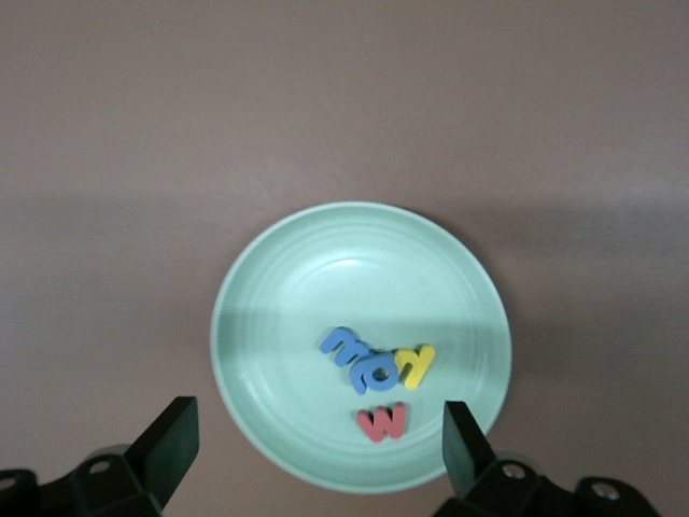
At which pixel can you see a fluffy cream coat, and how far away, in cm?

Not in frame.

Find the depth of the green plate @ 269,281. Use cm.

29.7

Locate the yellow r-like letter and estimate the distance from the camera (cm).

415,365, 28.8 cm

